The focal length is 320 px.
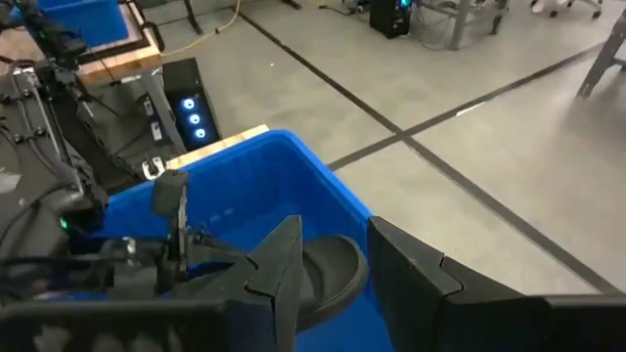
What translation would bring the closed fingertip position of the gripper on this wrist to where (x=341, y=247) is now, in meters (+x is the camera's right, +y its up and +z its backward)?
(0.023, -0.063, -0.240)

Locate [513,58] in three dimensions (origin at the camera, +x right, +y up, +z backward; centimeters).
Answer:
(184.6, 105.6, -288.2)

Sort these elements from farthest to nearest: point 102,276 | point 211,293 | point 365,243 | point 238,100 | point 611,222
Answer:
point 238,100
point 611,222
point 365,243
point 102,276
point 211,293

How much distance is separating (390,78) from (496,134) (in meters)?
1.015

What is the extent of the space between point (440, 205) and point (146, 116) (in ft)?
6.623

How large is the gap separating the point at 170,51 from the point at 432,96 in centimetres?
283.3

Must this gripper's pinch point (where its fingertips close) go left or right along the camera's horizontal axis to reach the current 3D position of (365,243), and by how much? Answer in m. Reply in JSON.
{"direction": "right", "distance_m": 0.073}

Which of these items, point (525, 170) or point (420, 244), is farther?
point (525, 170)

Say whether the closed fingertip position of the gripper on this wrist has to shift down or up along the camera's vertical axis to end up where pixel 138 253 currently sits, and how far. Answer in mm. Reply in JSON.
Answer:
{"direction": "down", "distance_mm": 56}

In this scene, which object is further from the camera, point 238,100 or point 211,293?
point 238,100

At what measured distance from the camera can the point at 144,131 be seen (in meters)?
2.185

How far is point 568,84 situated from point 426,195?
1773mm

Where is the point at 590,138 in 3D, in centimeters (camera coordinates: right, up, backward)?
(185.6, 23.3, -209.1)

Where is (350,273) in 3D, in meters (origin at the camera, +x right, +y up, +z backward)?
(0.041, -0.103, -0.329)

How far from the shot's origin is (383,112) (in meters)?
2.457

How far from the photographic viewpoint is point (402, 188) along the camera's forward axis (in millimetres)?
1912

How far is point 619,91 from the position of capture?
7.948 feet

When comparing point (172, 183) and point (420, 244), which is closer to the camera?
point (420, 244)

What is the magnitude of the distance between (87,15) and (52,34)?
24.6 cm

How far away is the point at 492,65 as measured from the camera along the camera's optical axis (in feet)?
9.292

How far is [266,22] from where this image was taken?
3.956 m

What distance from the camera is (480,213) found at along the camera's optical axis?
1741mm

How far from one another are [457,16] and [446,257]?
3.464 meters

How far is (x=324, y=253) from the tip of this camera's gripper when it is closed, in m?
0.244

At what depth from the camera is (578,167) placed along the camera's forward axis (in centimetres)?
192.2

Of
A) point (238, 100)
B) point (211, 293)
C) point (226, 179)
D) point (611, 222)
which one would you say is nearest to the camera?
point (211, 293)

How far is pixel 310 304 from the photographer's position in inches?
12.24
